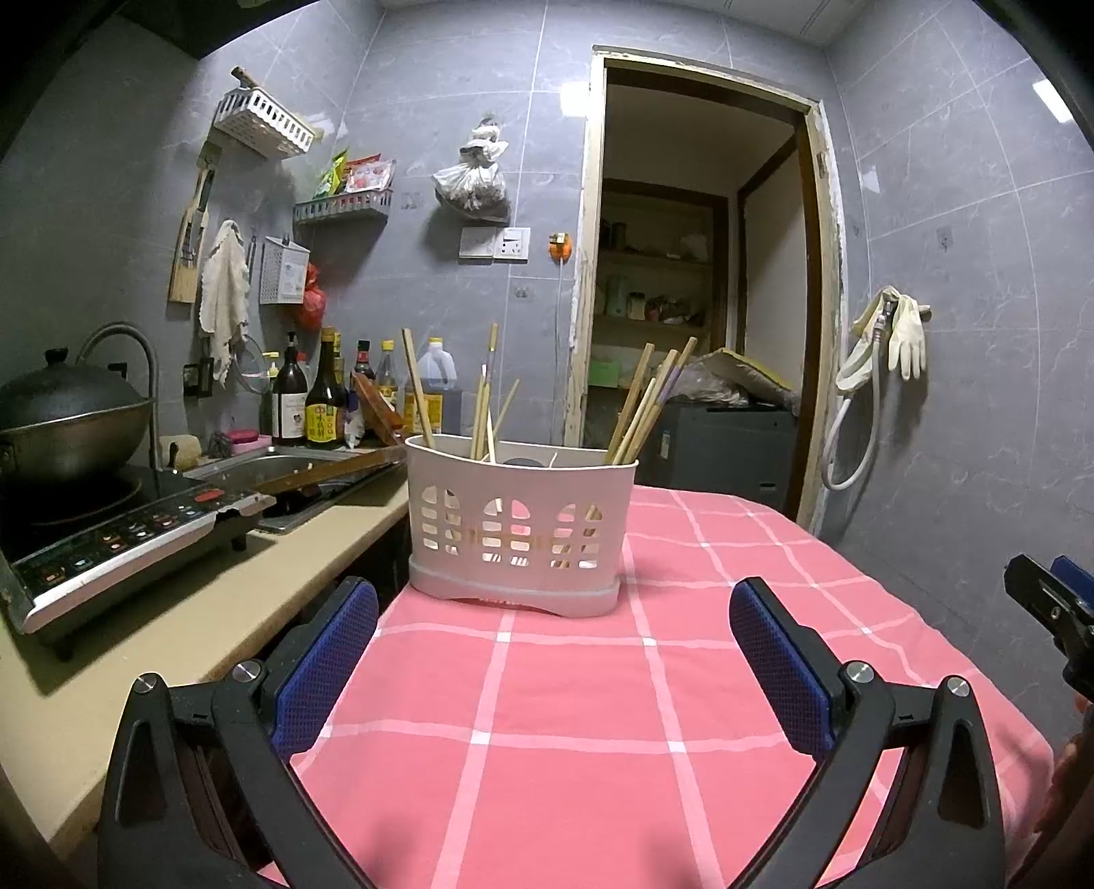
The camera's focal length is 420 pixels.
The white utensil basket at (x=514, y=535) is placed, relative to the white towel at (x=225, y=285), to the right in this shot.
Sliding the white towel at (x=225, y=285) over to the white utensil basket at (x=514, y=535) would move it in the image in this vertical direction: down.
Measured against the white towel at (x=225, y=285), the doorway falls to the right in the image.
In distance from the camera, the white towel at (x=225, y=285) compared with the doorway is closer.
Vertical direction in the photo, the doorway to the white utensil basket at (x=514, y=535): down.
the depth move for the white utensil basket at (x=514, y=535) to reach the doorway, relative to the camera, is farther
